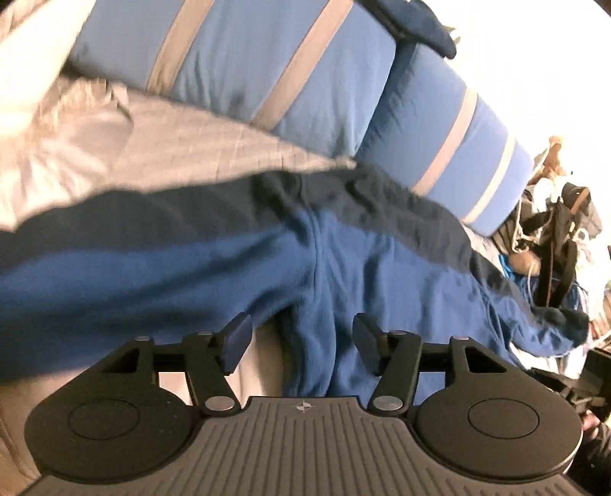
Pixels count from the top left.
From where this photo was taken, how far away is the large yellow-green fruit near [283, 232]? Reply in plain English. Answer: I can't tell, because I don't see any large yellow-green fruit.
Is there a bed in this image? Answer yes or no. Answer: Yes.
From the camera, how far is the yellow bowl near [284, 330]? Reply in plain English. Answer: There isn't a yellow bowl in this view.
